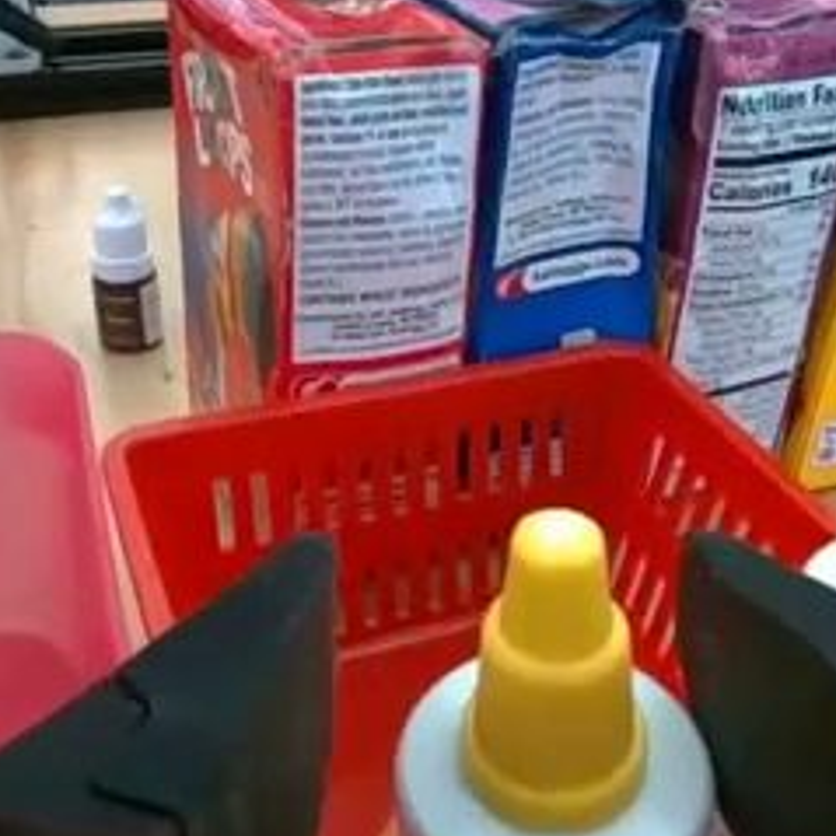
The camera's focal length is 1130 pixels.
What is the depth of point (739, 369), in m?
0.257
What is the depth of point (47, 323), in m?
0.348
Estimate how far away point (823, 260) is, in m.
0.256
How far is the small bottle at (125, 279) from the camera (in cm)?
33.0
